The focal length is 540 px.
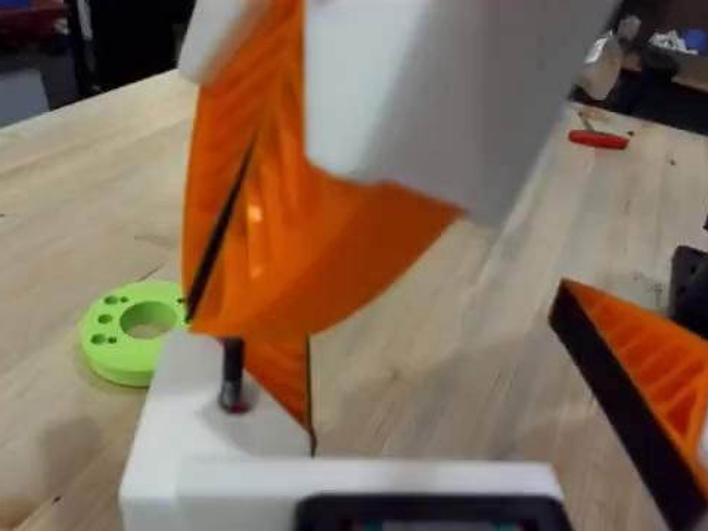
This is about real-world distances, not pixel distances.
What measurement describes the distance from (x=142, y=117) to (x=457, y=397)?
52.2 centimetres

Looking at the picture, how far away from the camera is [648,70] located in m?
1.626

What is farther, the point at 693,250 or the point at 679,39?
the point at 679,39

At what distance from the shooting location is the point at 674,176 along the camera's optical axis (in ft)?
2.377

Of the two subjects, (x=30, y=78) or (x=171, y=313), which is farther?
(x=30, y=78)

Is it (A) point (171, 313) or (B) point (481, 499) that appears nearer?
(B) point (481, 499)

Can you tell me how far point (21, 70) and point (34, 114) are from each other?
0.373 ft

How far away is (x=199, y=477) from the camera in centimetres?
9.6

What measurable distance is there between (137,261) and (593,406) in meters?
0.365

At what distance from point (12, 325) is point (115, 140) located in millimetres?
305

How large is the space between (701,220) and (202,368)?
2.180 feet

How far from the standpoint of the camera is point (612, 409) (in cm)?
11.6

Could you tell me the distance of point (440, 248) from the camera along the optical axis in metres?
0.522

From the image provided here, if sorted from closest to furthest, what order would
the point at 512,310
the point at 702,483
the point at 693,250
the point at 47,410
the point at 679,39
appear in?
the point at 702,483
the point at 47,410
the point at 512,310
the point at 693,250
the point at 679,39

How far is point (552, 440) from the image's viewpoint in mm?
360

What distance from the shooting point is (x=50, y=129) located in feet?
1.977

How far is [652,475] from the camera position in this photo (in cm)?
10.1

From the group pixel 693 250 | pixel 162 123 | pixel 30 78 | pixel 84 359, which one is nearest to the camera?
pixel 84 359

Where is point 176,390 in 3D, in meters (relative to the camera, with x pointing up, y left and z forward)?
(-0.029, 0.041, 0.120)

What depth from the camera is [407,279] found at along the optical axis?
473 millimetres

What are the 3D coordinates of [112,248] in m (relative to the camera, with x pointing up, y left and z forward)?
(0.015, 0.208, 0.447)

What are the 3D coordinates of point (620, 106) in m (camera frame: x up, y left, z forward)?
(0.459, -0.766, 1.634)

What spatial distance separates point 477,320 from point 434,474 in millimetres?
355
